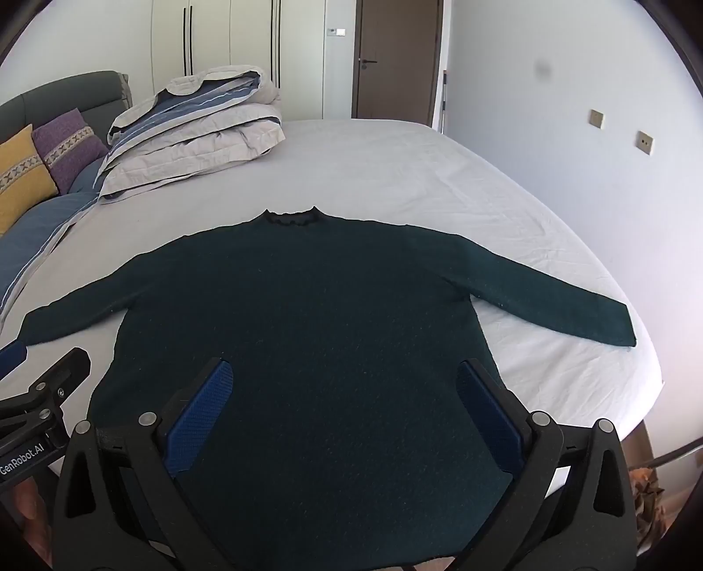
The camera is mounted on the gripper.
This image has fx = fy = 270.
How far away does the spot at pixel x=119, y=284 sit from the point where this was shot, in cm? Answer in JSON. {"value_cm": 34.9}
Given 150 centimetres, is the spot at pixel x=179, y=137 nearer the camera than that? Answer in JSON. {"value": true}
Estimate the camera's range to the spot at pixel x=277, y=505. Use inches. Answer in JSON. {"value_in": 6.7}
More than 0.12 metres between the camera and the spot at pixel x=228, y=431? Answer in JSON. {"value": true}
